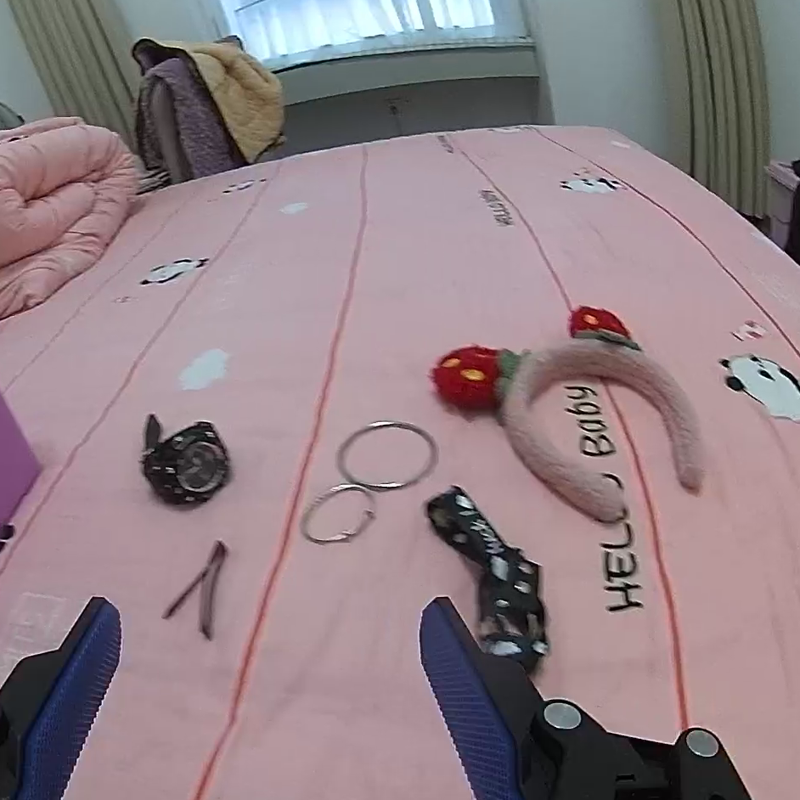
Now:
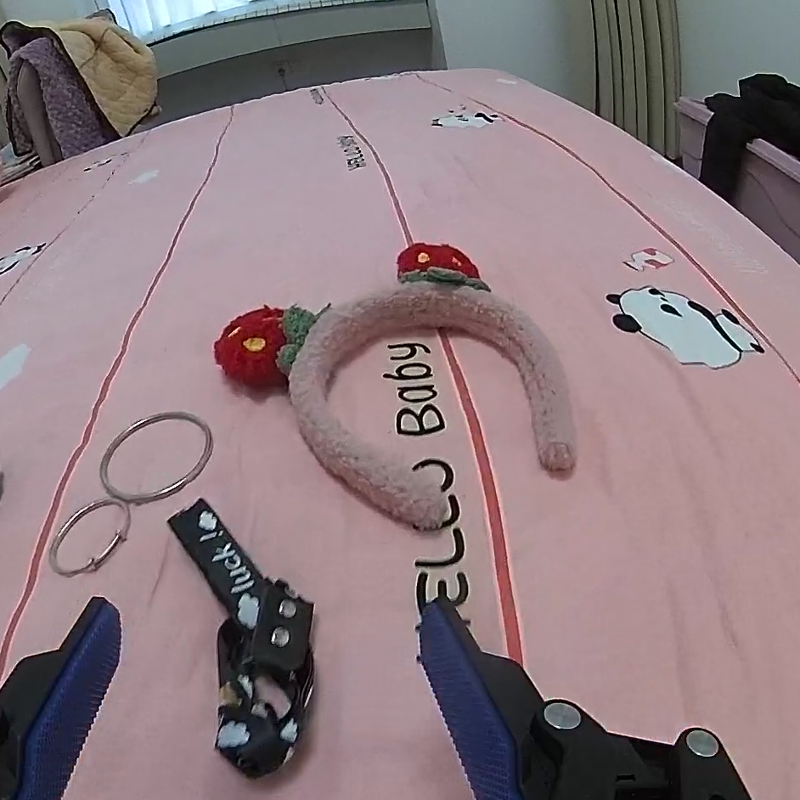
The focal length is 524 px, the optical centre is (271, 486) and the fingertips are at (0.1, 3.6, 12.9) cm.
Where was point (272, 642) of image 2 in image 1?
[517, 590]
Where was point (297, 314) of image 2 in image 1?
[507, 355]
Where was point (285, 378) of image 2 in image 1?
[499, 403]
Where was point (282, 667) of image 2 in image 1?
[524, 609]
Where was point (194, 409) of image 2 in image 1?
[416, 421]
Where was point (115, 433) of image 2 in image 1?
[345, 434]
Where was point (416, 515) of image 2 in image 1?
[604, 510]
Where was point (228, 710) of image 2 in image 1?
[492, 636]
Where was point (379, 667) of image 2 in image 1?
[584, 614]
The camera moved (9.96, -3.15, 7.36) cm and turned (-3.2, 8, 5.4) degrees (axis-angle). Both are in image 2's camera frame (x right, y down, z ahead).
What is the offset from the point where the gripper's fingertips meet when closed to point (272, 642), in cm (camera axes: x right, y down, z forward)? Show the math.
Match in image 1: (517, 590)
Lens distortion: too large to triangulate
Depth by eye ≈ 20.0 cm
Right of the camera ≈ 0.1 cm
Down from the camera ≈ 6.1 cm
Offset = (right, down, depth) - fingertips = (0.1, 6.1, 20.0) - (0.1, 3.6, 12.9) = (0.0, 2.5, 7.1) cm
Between the fingers? no
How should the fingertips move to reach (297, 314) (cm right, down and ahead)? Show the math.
Match in image 1: (507, 355)
Lens distortion: too large to triangulate
Depth by eye ≈ 29.0 cm
Right of the camera ≈ 1.5 cm
Down from the camera ≈ -9.9 cm
Offset = (right, down, depth) - fingertips = (1.5, -9.9, 29.0) - (0.1, 3.6, 12.9) = (1.4, -13.5, 16.1) cm
Between the fingers? no
